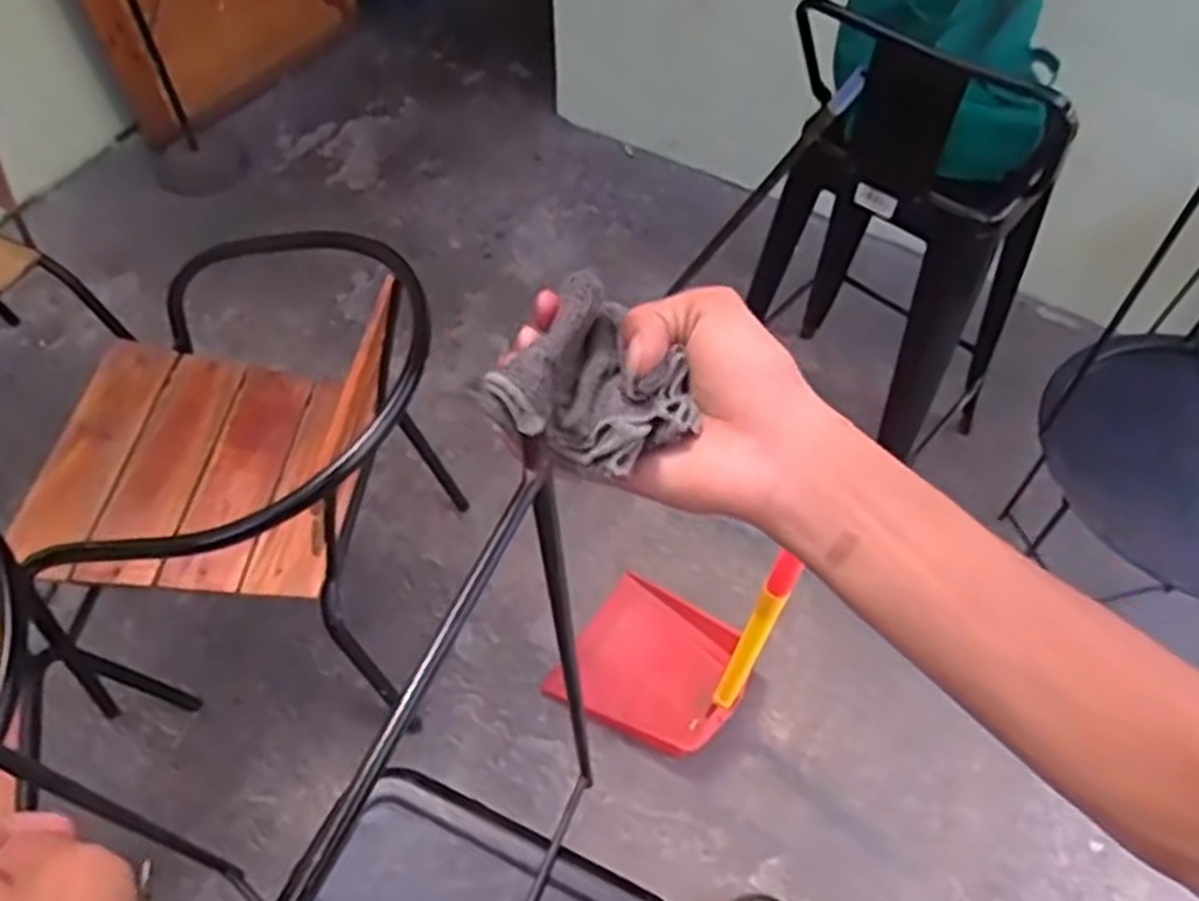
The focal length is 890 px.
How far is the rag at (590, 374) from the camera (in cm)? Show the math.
Edges: (554, 317), (693, 436)
Actual span: about 7.9 cm
Span in pixels = sqrt((693 - 554)^2 + (436 - 317)^2) = 183 px
Distance from the camera = focal length * actual span / span in pixels = 890 * 7.9 / 183 = 38.4 cm
